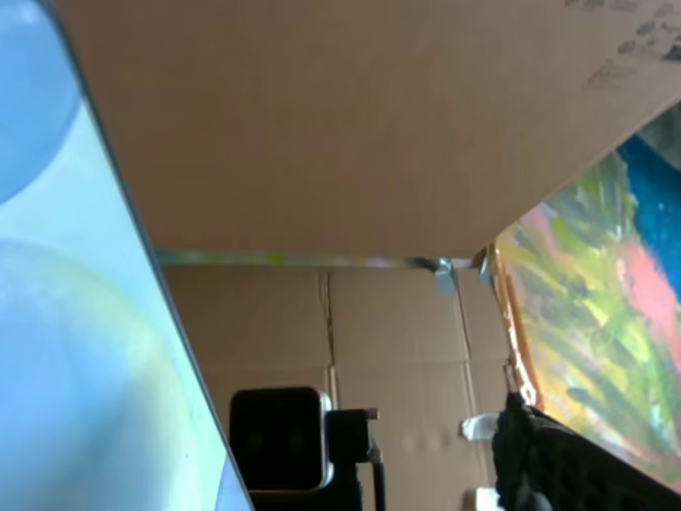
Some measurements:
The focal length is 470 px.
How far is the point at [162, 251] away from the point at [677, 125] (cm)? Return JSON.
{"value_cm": 144.7}
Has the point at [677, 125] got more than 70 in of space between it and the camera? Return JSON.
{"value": false}
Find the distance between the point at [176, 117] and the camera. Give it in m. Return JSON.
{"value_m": 0.532}
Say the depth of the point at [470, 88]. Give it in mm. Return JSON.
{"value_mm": 552}
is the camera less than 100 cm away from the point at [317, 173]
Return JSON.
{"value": true}
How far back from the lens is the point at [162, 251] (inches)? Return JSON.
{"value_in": 33.8}
